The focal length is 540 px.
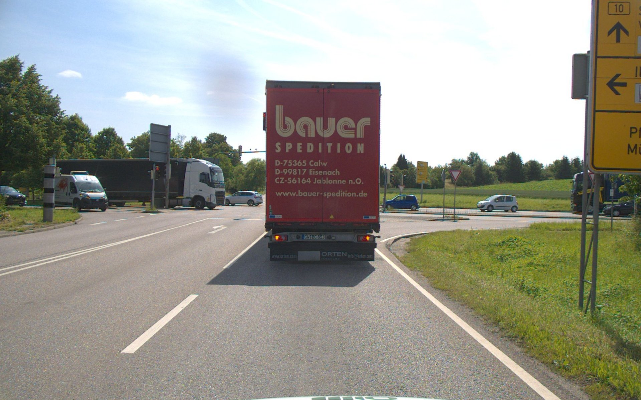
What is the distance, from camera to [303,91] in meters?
11.8

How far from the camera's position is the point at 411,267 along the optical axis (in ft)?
39.0

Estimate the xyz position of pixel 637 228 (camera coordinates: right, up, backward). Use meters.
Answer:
(10.15, -0.98, -17.54)

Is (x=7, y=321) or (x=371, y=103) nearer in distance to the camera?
(x=7, y=321)

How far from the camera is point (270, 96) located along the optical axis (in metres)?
11.9

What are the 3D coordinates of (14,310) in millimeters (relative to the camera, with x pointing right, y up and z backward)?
(-4055, -1415, -7024)

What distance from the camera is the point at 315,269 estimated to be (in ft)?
37.5

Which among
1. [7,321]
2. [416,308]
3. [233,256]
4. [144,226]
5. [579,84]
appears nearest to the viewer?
[7,321]

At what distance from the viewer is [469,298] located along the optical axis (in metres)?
8.13

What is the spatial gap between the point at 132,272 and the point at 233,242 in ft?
21.5

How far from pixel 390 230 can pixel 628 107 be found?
16862mm

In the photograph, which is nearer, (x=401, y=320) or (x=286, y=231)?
(x=401, y=320)

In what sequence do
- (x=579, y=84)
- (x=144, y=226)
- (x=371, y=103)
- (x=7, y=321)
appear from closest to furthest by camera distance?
1. (x=7, y=321)
2. (x=579, y=84)
3. (x=371, y=103)
4. (x=144, y=226)

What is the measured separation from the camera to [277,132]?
1182cm

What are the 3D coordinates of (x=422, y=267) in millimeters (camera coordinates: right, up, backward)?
(2126, -1483, -11871)

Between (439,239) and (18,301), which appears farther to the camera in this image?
(439,239)

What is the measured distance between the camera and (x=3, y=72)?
36870 millimetres

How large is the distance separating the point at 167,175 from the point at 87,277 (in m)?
34.4

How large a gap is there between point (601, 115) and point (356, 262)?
6.29m

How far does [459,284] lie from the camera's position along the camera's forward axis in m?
9.25

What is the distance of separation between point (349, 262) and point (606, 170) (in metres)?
6.26

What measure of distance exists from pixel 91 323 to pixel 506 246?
1399cm

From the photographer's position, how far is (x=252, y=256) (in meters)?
13.4
